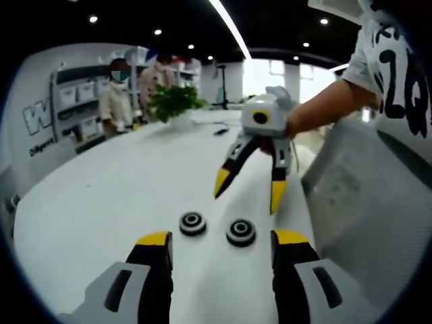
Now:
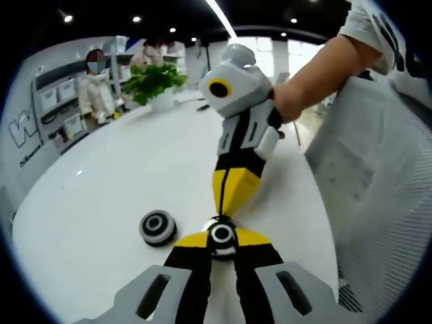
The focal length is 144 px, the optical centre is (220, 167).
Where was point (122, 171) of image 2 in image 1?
[152, 180]
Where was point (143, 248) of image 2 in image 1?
[178, 238]
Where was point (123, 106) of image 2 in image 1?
[141, 117]
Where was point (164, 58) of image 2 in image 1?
[181, 74]
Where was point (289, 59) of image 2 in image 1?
[300, 83]
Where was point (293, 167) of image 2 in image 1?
[291, 189]
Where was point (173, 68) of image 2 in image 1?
[194, 91]
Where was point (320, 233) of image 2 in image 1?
[306, 235]
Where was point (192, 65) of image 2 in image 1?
[207, 85]
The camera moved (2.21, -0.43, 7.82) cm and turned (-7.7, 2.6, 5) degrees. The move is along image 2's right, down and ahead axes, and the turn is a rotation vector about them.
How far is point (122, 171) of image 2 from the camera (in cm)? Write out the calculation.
In image 1: (152, 180)
Lens distortion: too large to triangulate
Depth ≈ 26.0 cm
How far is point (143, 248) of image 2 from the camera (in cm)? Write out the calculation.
In image 1: (178, 238)
Lens distortion: too large to triangulate
Depth ≈ 12.6 cm
